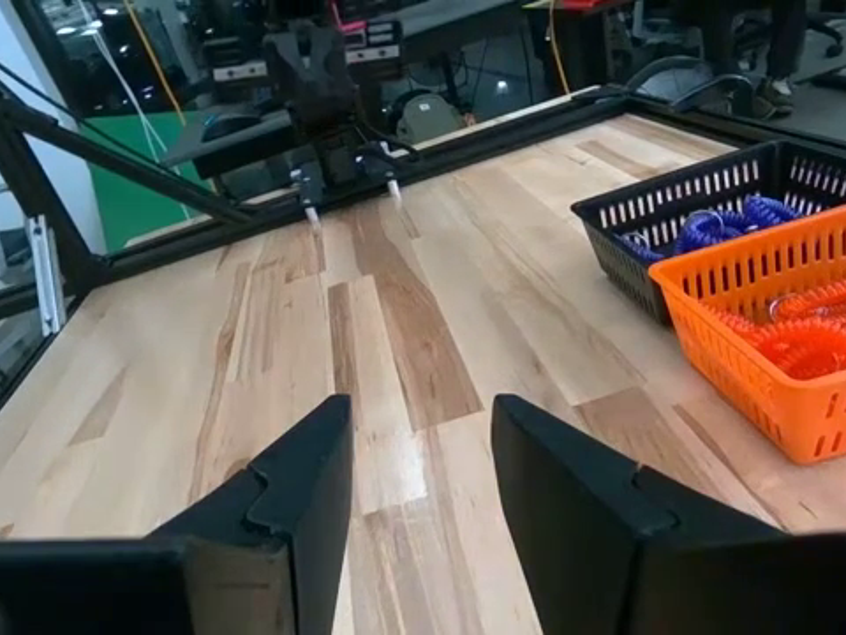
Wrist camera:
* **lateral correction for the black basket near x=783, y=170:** Right
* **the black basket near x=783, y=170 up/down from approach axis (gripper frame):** Up: 1.5 cm
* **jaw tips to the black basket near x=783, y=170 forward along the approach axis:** 30.6 cm
